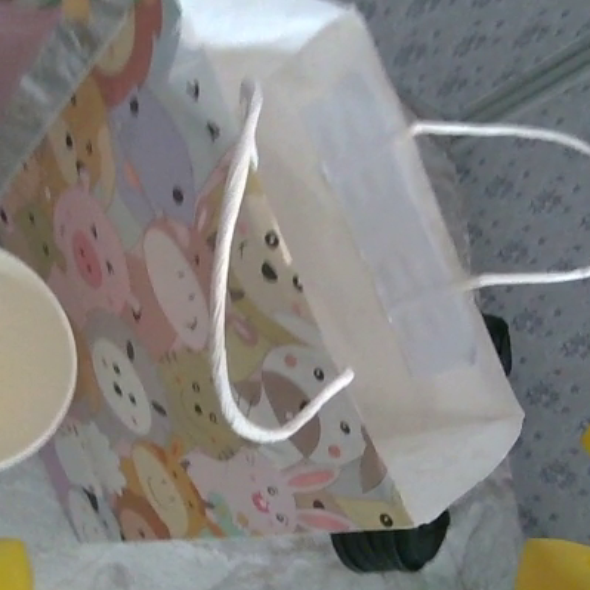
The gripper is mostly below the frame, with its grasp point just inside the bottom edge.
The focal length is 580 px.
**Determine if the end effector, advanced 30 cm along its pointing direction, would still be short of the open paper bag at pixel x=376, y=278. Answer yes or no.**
no

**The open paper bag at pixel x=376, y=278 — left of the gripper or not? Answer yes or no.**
no

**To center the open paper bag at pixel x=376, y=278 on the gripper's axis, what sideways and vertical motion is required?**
right 5.4 cm and down 2.4 cm

